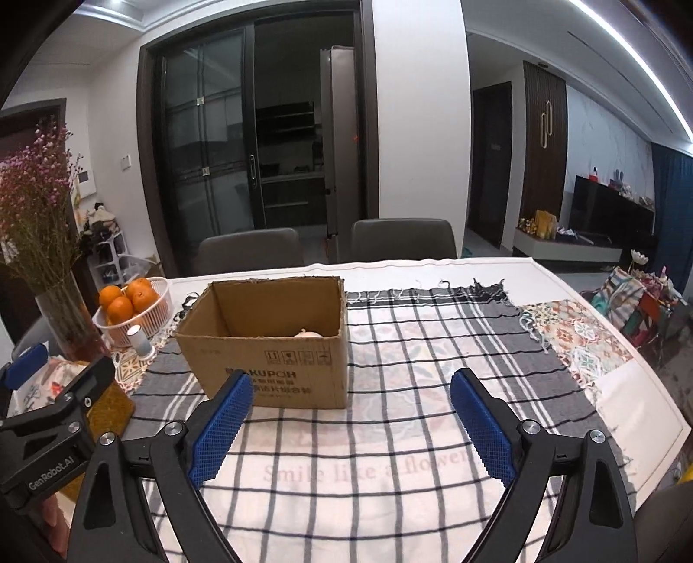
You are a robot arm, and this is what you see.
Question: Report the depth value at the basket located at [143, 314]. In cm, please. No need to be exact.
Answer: Roughly 48 cm.

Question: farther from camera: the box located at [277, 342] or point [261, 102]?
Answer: Point [261, 102] sits farther back.

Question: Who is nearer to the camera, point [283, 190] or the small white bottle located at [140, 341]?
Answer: the small white bottle located at [140, 341]

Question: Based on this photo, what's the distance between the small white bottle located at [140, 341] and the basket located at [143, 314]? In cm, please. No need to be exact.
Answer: Roughly 8 cm.

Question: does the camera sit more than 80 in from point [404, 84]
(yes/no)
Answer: No

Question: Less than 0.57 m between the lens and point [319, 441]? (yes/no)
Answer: Yes

